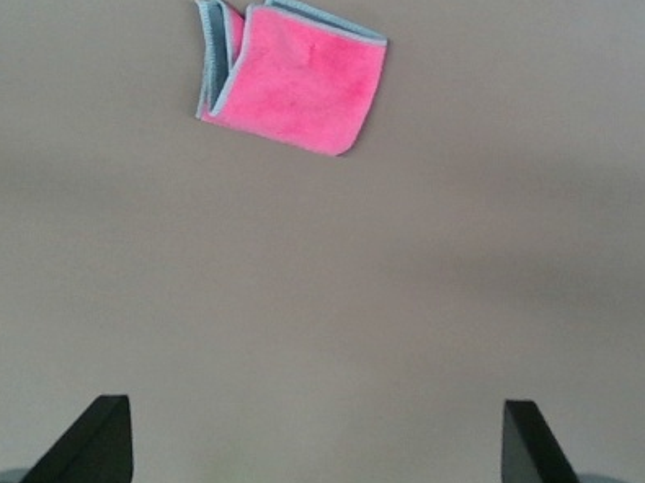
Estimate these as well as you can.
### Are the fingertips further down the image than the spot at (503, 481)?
no

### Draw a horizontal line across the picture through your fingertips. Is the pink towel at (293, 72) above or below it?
above

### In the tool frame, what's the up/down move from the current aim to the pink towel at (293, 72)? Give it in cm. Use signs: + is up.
10.9

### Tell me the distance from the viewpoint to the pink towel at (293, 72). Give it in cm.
53.6

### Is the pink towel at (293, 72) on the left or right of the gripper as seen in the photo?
left

